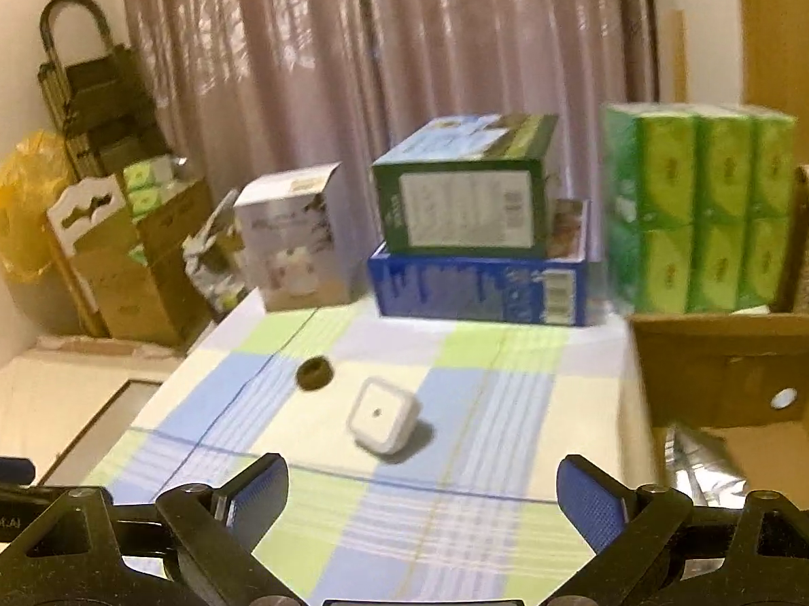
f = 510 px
Input: In normalised coordinates running from -1 at the right edge to +1 at the left edge, is the green box @ <648, 261>'s horizontal coordinate negative or positive?
Output: negative
Input: After spinning the image a half circle, would the green box @ <648, 261> lie left or right of centre?
Output: left
